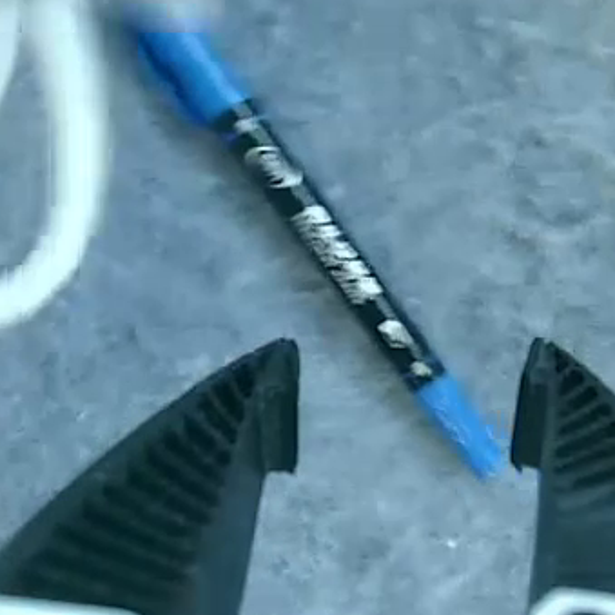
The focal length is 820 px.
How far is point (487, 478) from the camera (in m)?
0.191
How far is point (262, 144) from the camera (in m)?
0.184
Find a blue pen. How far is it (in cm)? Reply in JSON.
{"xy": [209, 93], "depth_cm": 18.4}
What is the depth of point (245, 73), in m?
0.192
